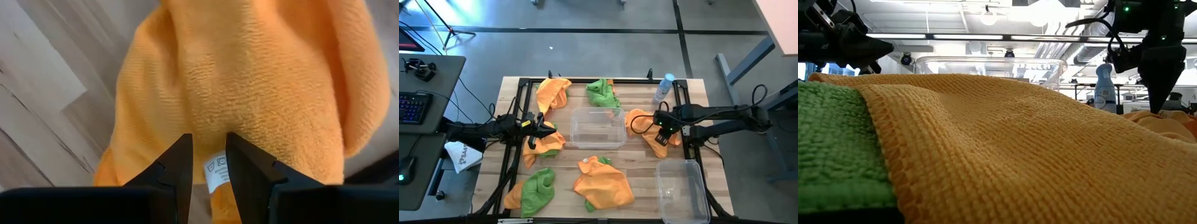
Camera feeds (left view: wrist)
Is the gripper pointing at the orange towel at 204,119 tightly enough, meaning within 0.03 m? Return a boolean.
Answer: True
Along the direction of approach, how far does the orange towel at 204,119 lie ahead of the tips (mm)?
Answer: 7 mm
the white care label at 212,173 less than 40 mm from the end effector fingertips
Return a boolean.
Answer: True
